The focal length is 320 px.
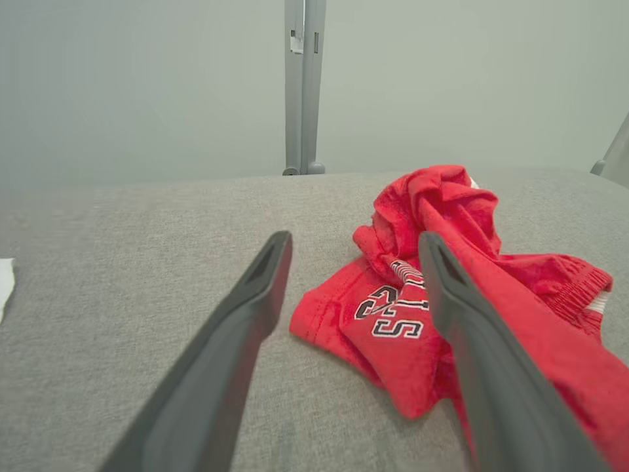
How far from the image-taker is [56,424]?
0.499 ft

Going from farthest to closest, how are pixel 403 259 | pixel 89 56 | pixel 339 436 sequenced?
pixel 89 56 → pixel 403 259 → pixel 339 436

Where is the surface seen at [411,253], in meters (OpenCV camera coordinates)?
(0.061, 0.011, 0.197)

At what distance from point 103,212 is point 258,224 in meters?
0.131

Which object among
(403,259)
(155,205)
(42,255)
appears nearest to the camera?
(403,259)

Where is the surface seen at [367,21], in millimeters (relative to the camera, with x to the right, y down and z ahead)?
(95, -383, 544)

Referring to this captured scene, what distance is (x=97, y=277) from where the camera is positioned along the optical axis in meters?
0.223

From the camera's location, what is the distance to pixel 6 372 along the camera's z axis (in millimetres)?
169

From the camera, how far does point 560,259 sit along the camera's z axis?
0.653 feet

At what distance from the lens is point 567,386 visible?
108 millimetres

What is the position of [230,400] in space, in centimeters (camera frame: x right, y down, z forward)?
(-1.7, 3.4, 6.9)

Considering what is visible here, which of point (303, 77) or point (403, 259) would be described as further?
point (303, 77)

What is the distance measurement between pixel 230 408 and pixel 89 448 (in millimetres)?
125

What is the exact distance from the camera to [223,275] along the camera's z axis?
229 mm

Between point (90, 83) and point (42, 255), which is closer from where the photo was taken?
point (42, 255)

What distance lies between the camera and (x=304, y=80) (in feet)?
1.881

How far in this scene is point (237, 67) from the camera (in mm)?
530

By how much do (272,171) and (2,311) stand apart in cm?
49.6

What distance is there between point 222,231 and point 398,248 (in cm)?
14.5

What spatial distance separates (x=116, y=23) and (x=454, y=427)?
61.1cm

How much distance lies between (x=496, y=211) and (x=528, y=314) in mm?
255

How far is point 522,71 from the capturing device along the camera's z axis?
66.4 cm

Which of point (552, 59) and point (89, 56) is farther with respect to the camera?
point (552, 59)
